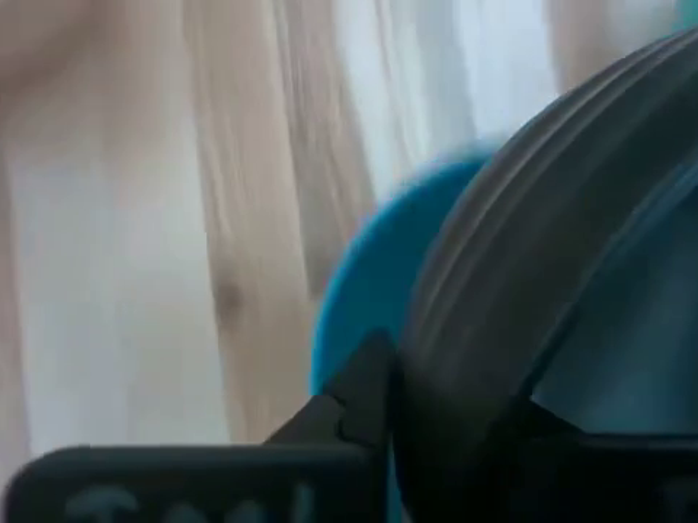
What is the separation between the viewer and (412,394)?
7.4 centimetres

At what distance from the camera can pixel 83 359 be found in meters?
0.208

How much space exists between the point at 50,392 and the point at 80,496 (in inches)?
8.21

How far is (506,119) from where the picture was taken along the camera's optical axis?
0.730ft

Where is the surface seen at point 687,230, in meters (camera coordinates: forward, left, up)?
(0.110, -0.079, 0.007)

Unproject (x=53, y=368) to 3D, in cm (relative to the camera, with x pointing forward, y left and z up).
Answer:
(20.7, 13.2, -4.8)

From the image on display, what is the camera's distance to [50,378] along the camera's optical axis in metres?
0.207

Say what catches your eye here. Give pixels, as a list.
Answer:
- black bowl (608,276)

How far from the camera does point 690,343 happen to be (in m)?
0.117

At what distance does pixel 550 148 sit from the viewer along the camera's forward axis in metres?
0.071

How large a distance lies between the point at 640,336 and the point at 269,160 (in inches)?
6.41

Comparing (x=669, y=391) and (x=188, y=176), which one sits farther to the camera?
(x=188, y=176)

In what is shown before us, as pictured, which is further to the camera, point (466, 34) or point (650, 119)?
point (466, 34)

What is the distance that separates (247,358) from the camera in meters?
0.210

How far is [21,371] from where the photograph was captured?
0.207 m

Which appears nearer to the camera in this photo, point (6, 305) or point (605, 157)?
point (605, 157)

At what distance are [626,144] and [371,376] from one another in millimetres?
50

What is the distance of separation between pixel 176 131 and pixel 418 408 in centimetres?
19.1
